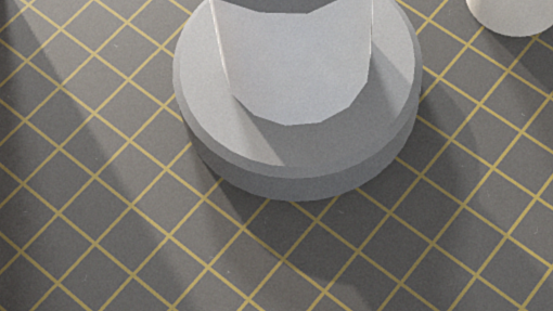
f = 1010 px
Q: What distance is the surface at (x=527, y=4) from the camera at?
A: 19.5 inches
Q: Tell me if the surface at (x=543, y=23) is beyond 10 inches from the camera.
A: yes
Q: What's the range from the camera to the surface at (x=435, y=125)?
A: 19.8 inches
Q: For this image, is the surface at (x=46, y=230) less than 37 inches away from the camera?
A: yes
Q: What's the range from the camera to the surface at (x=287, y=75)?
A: 16.8 inches
